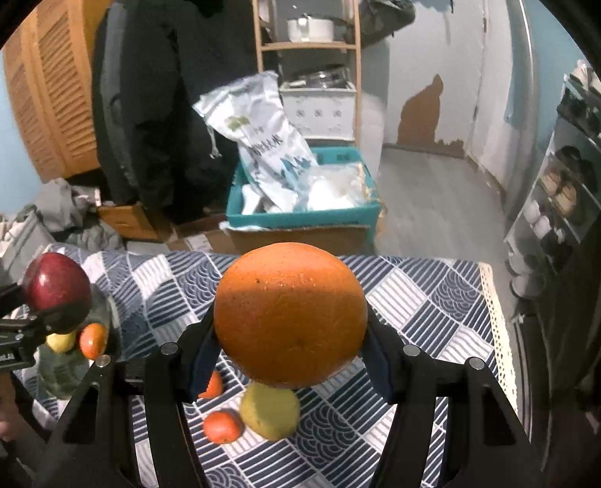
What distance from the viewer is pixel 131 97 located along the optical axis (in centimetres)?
38.9

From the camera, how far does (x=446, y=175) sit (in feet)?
4.13

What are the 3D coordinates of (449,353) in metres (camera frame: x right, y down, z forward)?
(0.215, 0.157, 0.268)

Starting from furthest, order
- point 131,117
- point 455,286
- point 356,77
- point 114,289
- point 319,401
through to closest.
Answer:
point 356,77, point 131,117, point 114,289, point 455,286, point 319,401

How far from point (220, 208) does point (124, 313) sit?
61.1 cm

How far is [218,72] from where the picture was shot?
0.47 meters

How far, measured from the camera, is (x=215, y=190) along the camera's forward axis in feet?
2.29

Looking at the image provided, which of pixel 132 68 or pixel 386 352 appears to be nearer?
pixel 386 352

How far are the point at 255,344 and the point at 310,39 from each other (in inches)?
30.14

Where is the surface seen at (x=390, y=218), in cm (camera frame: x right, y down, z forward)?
(41.0, -11.4, 103.0)

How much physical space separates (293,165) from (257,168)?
9.0 centimetres

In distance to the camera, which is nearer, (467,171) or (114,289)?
(114,289)

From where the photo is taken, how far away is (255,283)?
0.265ft

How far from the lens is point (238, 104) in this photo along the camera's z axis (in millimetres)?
467

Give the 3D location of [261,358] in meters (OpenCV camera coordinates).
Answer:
(-0.014, 0.041, 0.078)

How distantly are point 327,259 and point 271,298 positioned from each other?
0.03 m

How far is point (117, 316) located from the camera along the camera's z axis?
0.33 meters

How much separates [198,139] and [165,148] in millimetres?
94

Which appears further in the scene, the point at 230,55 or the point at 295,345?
the point at 230,55

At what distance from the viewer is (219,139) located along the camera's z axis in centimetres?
50.7

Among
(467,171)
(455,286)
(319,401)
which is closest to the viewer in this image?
(319,401)

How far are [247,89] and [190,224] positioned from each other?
1.790ft

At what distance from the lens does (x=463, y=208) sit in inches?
41.62
